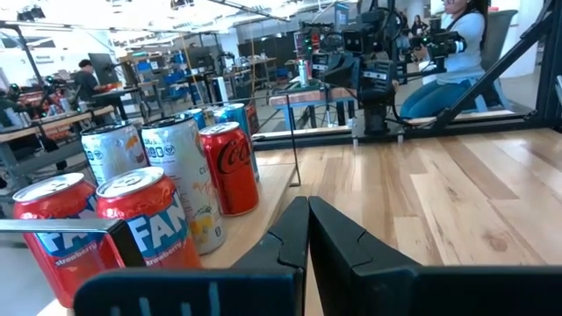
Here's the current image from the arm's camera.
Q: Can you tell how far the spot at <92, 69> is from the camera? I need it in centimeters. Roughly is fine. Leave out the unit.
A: 388
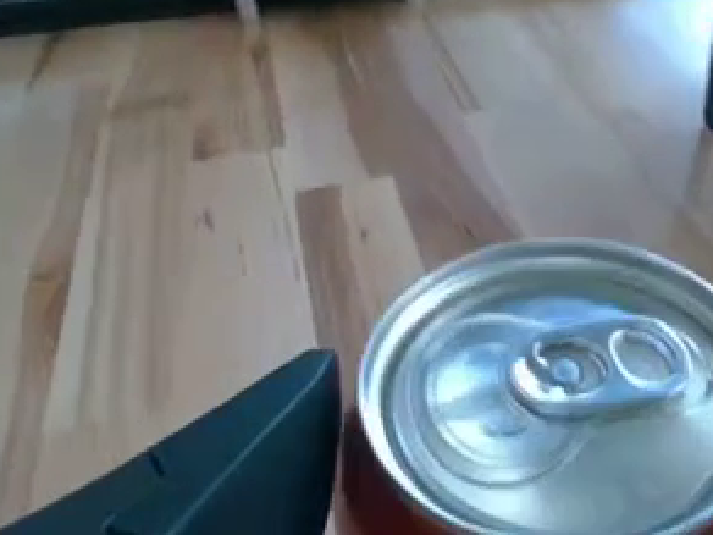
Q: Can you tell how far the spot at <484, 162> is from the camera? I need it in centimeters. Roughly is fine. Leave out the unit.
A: 37
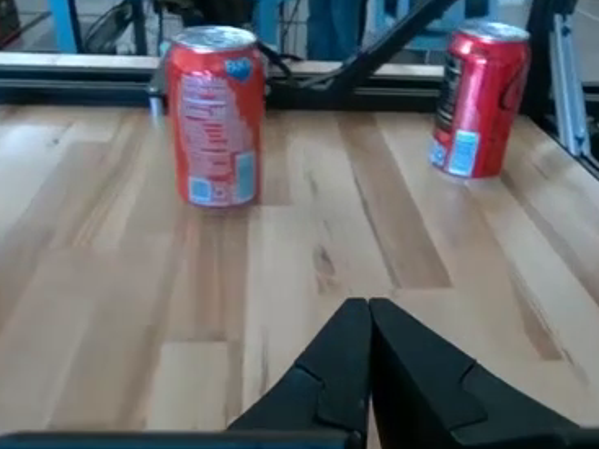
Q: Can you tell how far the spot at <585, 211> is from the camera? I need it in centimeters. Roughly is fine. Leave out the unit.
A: 42
